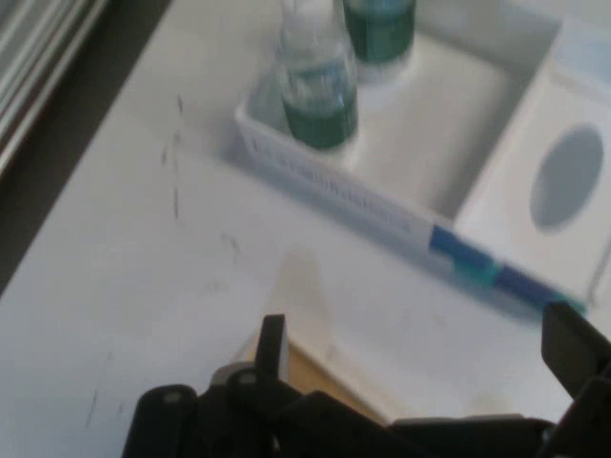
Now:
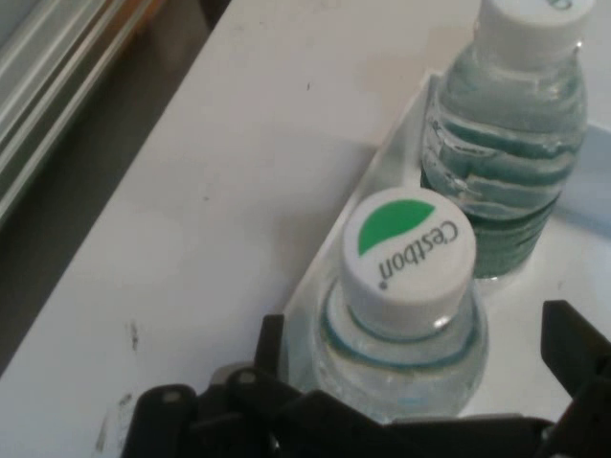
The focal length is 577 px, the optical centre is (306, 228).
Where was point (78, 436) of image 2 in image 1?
[150, 157]
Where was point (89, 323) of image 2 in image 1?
[153, 99]
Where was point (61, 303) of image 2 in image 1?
[135, 87]
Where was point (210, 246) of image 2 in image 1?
[226, 57]
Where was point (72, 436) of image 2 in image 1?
[147, 157]
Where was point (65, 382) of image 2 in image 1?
[141, 130]
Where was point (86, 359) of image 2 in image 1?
[152, 118]
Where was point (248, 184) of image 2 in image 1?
[251, 19]
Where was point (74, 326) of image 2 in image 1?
[144, 100]
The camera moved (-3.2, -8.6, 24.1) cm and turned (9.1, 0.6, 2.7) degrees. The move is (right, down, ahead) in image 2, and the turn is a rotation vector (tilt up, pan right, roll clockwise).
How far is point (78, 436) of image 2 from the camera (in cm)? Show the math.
Same point in image 1: (150, 157)
Lens distortion: small
Corrected for the turn = (150, 157) rotated by (-9.1, -0.6, -2.7) degrees = (143, 256)
Disparity in y = 256 − 436 = -180 px
Pixels from centre = 256 − 228 = 28 px
Depth = (focal length × move down − pixels from centre × move ahead) / disparity = (577 × (-8.6) − 28 × 24.1) / (-180) = (-4962.2 − 674.8) / (-180) = -5637 / (-180) = 31.3 cm
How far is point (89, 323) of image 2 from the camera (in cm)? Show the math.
Same point in image 1: (153, 99)
Lens distortion: small
Corrected for the turn = (153, 99) rotated by (-9.1, -0.6, -2.7) degrees = (146, 200)
Disparity in y = 200 − 323 = -123 px
Pixels from centre = 200 − 228 = -28 px
Depth = (focal length × move down − pixels from centre × move ahead) / disparity = (577 × (-8.6) − (-28) × 24.1) / (-123) = (-4962.2 − (-674.8)) / (-123) = -4287.4 / (-123) = 34.9 cm
